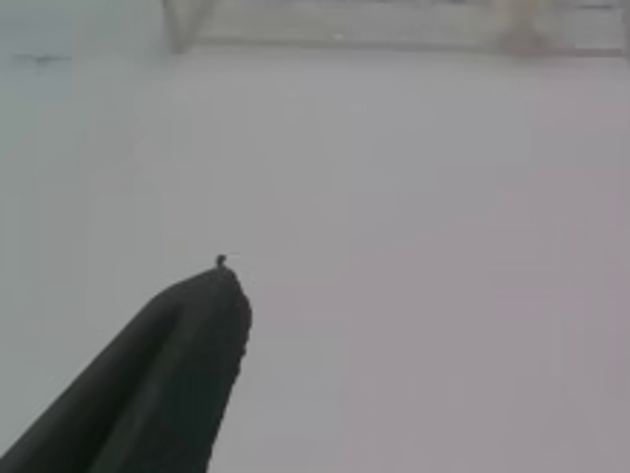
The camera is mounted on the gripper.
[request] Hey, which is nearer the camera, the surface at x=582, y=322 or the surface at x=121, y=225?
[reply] the surface at x=582, y=322
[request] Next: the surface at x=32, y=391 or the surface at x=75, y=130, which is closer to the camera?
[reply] the surface at x=32, y=391
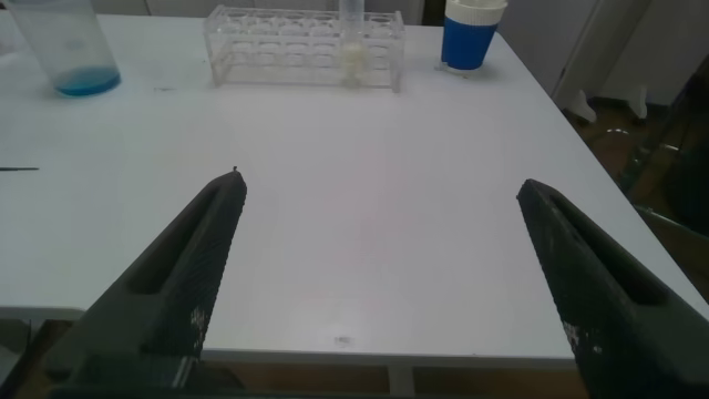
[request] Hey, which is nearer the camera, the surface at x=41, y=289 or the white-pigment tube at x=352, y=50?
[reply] the surface at x=41, y=289
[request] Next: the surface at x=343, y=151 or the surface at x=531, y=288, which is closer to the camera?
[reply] the surface at x=531, y=288
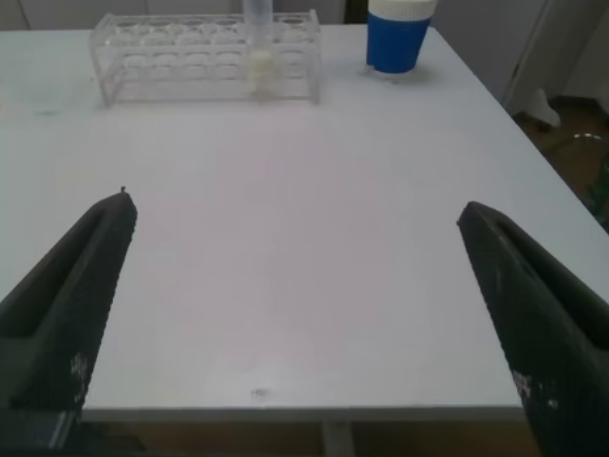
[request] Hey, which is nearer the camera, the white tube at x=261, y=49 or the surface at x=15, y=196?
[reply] the surface at x=15, y=196
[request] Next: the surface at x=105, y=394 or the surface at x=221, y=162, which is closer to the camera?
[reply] the surface at x=105, y=394
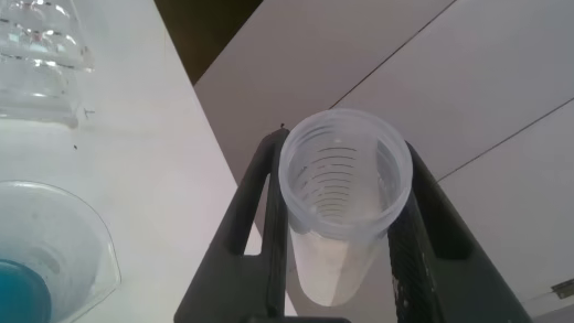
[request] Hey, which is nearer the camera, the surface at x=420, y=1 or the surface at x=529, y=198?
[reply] the surface at x=529, y=198
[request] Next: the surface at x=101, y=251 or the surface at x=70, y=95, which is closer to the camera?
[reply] the surface at x=101, y=251
